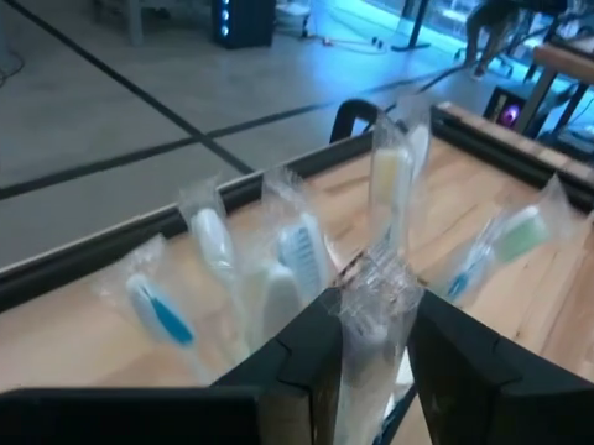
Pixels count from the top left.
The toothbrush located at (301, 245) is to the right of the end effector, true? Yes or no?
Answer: no
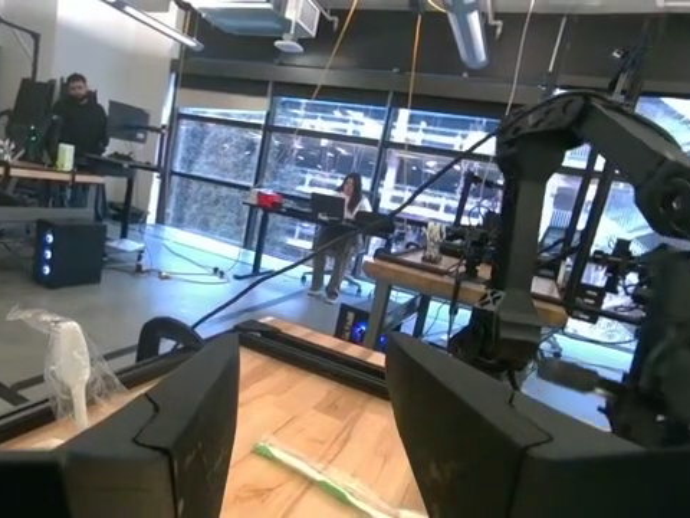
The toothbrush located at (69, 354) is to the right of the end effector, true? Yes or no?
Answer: no
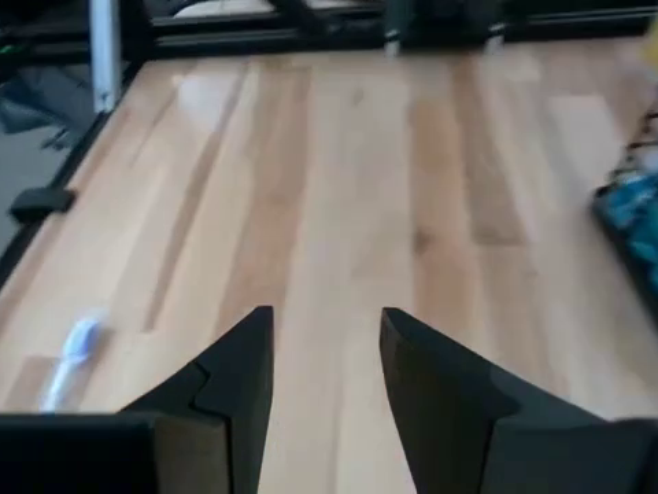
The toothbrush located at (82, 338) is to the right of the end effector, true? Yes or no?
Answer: no
